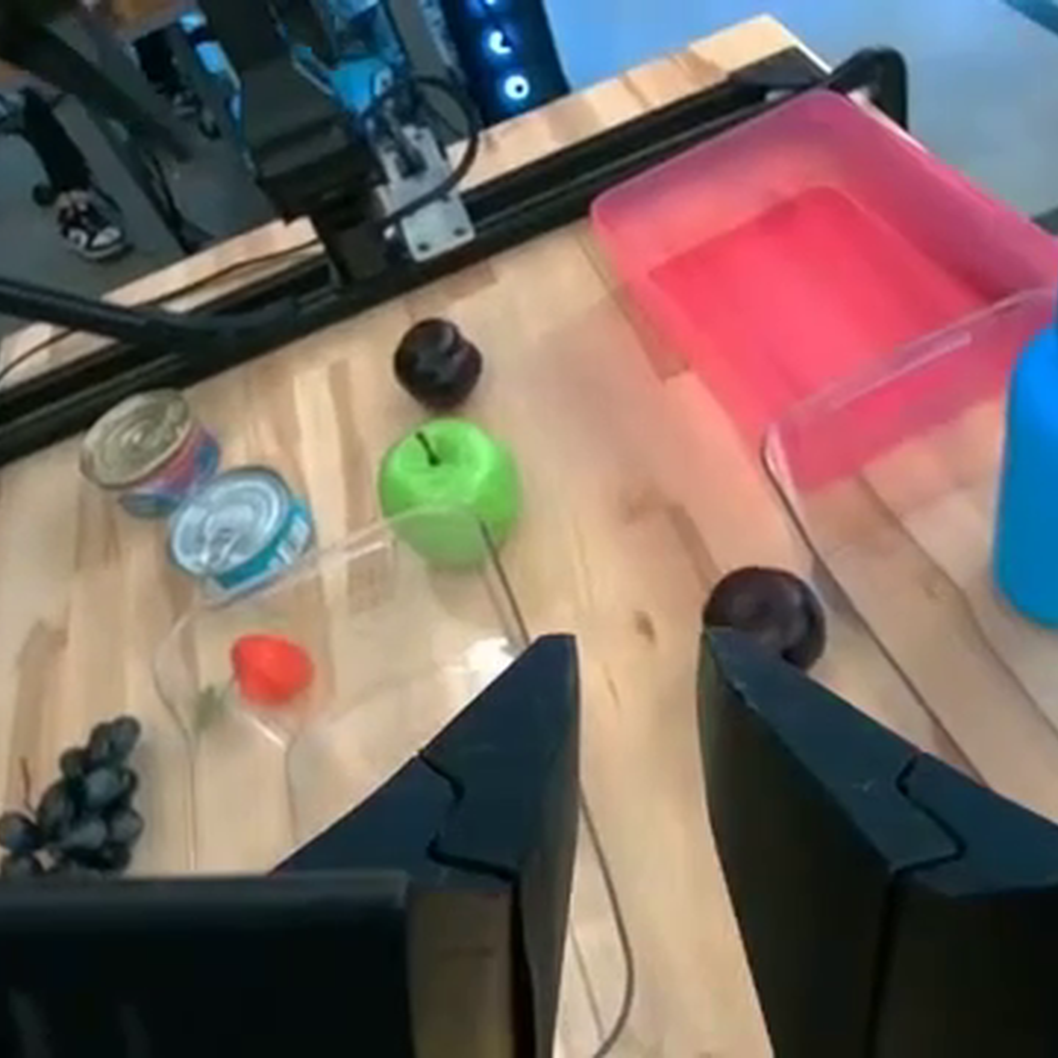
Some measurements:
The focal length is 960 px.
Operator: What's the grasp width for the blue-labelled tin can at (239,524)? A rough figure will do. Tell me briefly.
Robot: Width-wise, the blue-labelled tin can at (239,524) comes in at 78mm.
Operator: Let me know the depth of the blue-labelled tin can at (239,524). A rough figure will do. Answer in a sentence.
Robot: By my estimate, the blue-labelled tin can at (239,524) is 586mm from the camera.
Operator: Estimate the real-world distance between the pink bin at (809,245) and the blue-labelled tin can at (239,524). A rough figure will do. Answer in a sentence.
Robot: The actual distance between the pink bin at (809,245) and the blue-labelled tin can at (239,524) is close to 419mm.
